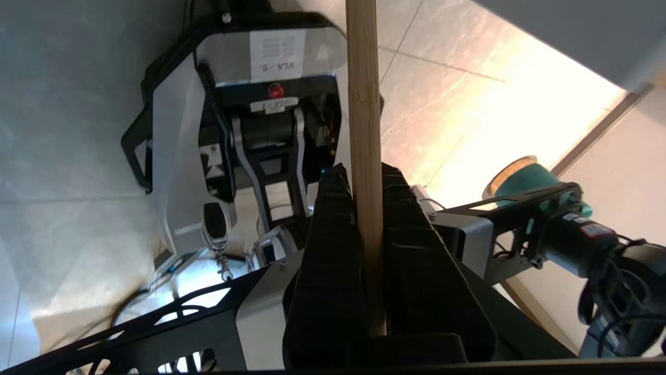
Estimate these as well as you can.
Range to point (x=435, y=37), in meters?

1.020 m

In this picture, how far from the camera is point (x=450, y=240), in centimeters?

46.8 cm

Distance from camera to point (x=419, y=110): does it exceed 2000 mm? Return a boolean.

False

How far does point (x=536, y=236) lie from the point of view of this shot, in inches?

21.1 in

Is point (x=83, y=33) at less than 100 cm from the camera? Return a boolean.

True

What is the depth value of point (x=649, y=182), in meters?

1.698 m

